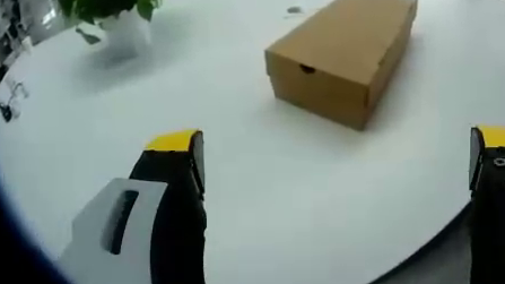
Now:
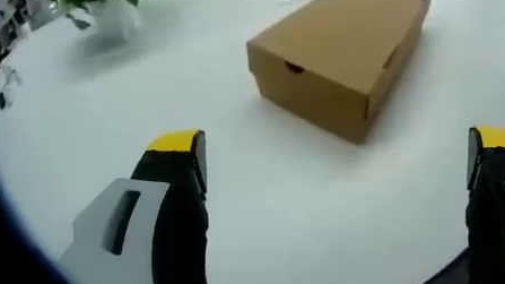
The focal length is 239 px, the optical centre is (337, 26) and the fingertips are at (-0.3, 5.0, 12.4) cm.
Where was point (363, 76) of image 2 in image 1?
[363, 71]
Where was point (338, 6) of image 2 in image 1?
[338, 18]
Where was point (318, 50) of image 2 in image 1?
[325, 53]
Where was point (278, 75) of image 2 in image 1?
[293, 76]
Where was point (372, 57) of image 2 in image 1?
[369, 56]
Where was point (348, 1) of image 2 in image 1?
[346, 14]
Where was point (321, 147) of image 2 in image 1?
[329, 135]
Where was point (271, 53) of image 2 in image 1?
[287, 58]
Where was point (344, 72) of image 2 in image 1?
[348, 69]
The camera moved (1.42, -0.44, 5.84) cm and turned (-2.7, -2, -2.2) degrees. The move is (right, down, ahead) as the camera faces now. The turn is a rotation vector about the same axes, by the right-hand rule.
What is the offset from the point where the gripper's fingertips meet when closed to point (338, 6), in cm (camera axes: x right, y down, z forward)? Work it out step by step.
Same point in image 1: (338, 18)
Lens distortion: small
Without the rotation = (338, 18) rotated by (2.7, 2, 2.2) degrees = (347, 7)
Shift in x = 347 - 338 = 9 px, too small to triangulate
Depth ~ 34.5 cm
Right of the camera = (x - centre x) * depth / focal length = (338 - 337) * 34.5 / 239 = 0.1 cm
Down from the camera = (y - centre y) * depth / focal length = (6 - 26) * 34.5 / 239 = -2.9 cm
From the fingertips = (right, down, depth) - fingertips = (0.1, -2.9, 34.5) - (-0.3, 5.0, 12.4) = (0.4, -7.9, 22.1) cm
Is that point where the fingertips would close? no
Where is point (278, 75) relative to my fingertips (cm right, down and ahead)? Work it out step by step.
Same point in image 1: (293, 76)
Lens distortion: small
Without the rotation = (293, 76) rotated by (2.7, 2, 2.2) degrees = (300, 63)
Shift in x = 300 - 278 = 22 px
Pixels from centre = 300 - 337 = -37 px
Depth = (focal length * move right - pixels from centre * move ahead) / shift = (239 * 1.42 - (-37) * 5.84) / 22 = (339.38 - (-216.08)) / 22 = 555.46 / 22 = 25.2 cm
Right of the camera ~ -6.5 cm
Down from the camera ~ 5.3 cm
From the fingertips = (right, down, depth) - fingertips = (-6.5, 5.3, 25.2) - (-0.3, 5.0, 12.4) = (-6.2, 0.3, 12.8) cm
Is that point where the fingertips would close? no
